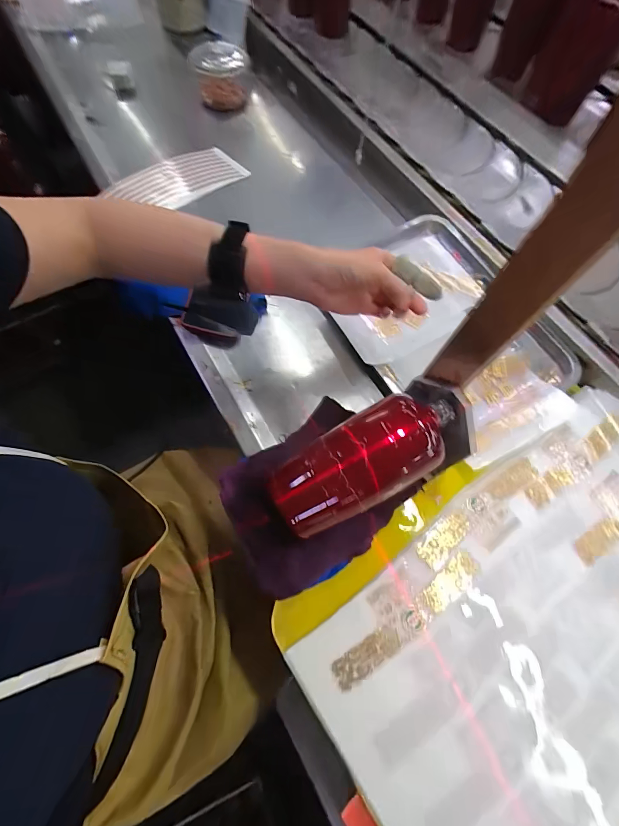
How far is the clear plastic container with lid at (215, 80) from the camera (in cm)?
70.3
